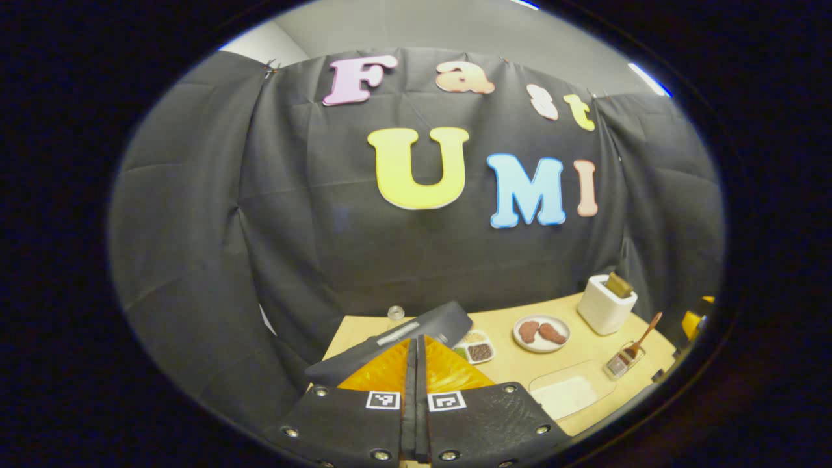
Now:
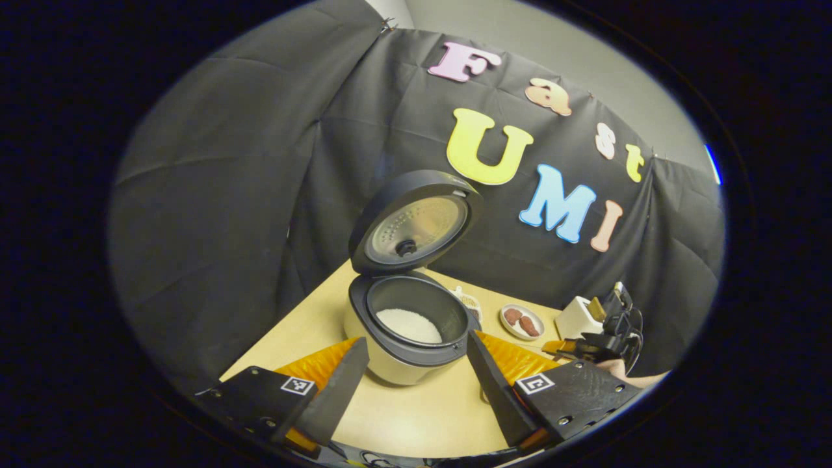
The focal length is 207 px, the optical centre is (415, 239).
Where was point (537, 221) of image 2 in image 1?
[513, 219]
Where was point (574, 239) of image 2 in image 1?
[561, 218]
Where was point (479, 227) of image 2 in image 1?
[454, 254]
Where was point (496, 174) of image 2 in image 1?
[445, 191]
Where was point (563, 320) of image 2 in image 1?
[587, 308]
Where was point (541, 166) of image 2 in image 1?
[490, 158]
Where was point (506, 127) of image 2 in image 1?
[432, 132]
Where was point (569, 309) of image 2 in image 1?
[589, 293]
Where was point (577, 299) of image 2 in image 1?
[591, 280]
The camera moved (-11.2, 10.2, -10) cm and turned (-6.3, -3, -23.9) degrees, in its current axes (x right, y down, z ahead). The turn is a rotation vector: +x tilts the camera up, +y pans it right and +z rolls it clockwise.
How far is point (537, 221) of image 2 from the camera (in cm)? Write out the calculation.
Same point in image 1: (513, 219)
Lens distortion: too large to triangulate
Depth ≈ 82.9 cm
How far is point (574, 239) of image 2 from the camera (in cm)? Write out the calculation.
Same point in image 1: (561, 218)
Lens distortion: too large to triangulate
Depth ≈ 83.1 cm
